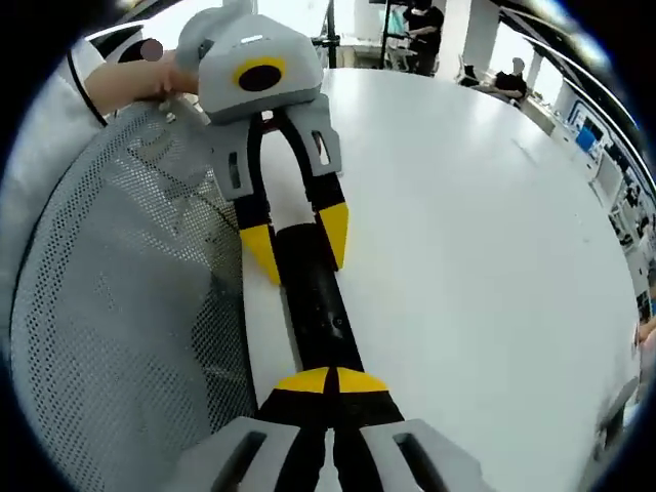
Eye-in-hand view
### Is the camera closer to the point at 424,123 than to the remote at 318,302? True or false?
False.

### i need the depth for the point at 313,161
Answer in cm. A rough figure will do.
14 centimeters.

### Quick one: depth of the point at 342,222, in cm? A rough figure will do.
16 centimeters.

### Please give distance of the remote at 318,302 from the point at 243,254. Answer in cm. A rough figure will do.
8 centimeters.

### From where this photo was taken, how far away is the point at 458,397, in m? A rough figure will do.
0.12 meters.

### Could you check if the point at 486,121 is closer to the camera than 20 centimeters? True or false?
False.

